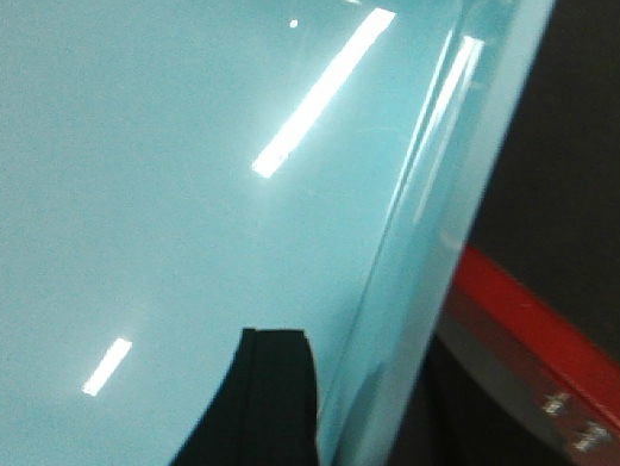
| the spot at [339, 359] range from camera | 0.184 meters |
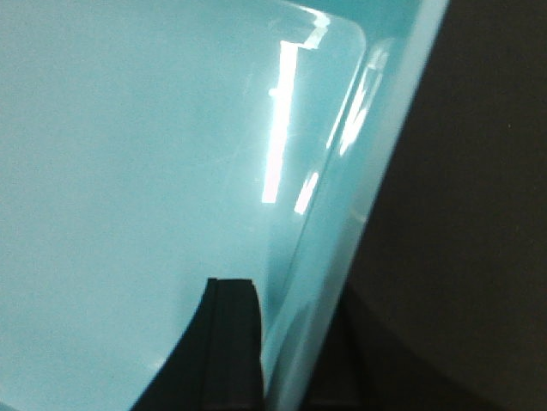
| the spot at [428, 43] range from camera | 0.200 meters |
